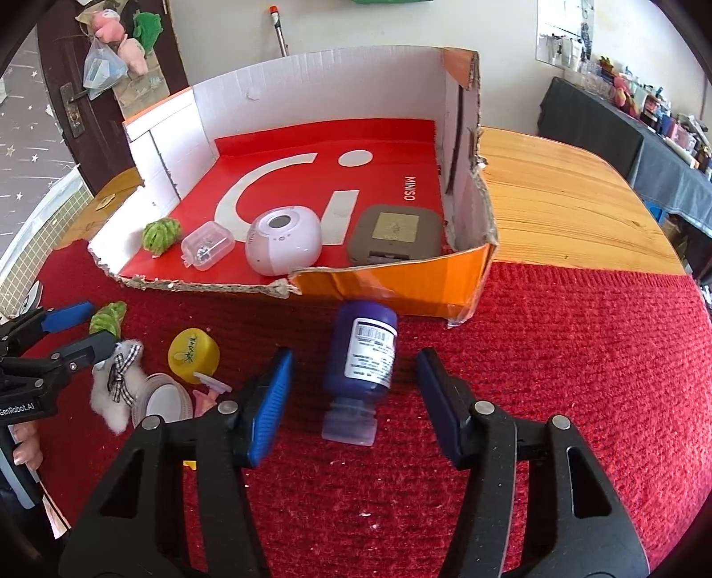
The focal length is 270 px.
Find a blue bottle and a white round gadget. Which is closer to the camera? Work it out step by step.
Blue bottle: pixel (359, 366), depth ≈ 9.8 cm
White round gadget: pixel (283, 243), depth ≈ 13.9 cm
Depths: 9.8 < 13.9
Closer: blue bottle
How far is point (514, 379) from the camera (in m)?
0.109
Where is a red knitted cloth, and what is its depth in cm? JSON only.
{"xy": [584, 322], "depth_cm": 12.0}
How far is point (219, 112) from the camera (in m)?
0.218
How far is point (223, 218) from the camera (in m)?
0.197
